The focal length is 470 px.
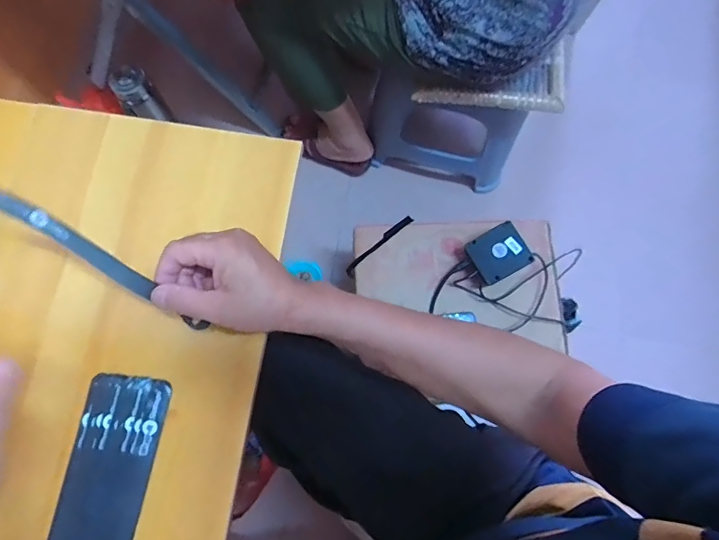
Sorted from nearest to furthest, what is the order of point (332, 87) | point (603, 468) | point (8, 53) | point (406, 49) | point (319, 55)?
point (603, 468), point (406, 49), point (319, 55), point (332, 87), point (8, 53)

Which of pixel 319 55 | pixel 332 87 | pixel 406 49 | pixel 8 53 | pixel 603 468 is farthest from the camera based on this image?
pixel 8 53

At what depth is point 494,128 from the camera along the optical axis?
81.5cm

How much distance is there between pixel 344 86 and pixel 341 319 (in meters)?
0.58

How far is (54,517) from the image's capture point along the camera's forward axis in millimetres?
412

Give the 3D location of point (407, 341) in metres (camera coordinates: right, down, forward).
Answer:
(0.040, 0.059, 0.400)

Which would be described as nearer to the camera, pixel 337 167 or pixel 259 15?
pixel 259 15

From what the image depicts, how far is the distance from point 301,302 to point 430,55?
0.41 meters

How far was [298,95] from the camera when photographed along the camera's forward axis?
33.88 inches

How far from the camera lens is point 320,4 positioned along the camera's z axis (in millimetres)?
643

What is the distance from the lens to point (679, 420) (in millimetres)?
296

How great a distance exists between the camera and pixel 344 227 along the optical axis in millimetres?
1016

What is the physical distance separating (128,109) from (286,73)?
0.32 metres

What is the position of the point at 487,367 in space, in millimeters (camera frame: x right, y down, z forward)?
(103, 78, 388)

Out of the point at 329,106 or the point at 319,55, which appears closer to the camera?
the point at 319,55

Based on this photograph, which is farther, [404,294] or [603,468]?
[404,294]

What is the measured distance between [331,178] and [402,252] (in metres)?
0.32

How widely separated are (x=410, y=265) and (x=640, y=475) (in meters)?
0.49

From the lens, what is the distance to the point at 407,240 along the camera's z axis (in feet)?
2.49

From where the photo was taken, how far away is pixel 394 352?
15.94 inches

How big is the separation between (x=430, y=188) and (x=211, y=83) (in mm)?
499

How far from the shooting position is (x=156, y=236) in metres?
0.48

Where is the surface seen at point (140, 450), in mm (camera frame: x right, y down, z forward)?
(-199, 164, 425)
